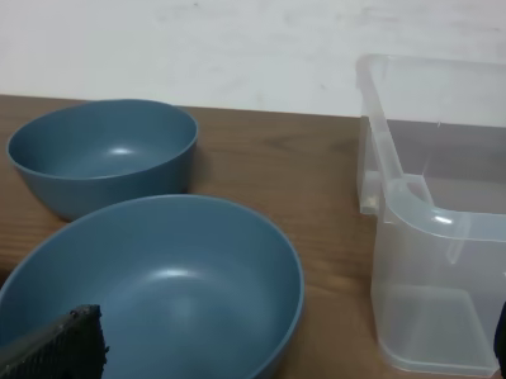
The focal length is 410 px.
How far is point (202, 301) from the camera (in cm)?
30.4
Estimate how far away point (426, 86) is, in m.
0.408
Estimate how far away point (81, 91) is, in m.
0.608
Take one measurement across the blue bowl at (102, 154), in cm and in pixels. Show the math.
Actual size: about 15.6 cm
Edge pixels: (21, 176), (197, 131)
Apparent size = sqrt((197 - 21)^2 + (176 - 131)^2) = 182 px
